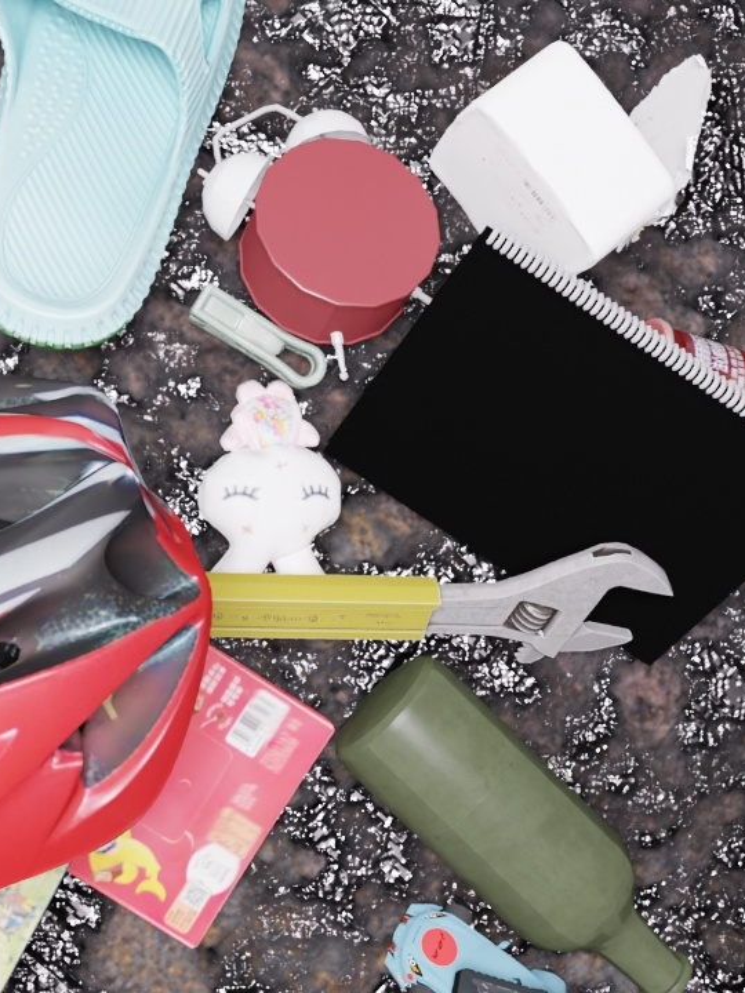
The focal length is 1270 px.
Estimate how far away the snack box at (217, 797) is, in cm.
64.2
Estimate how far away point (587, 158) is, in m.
0.571
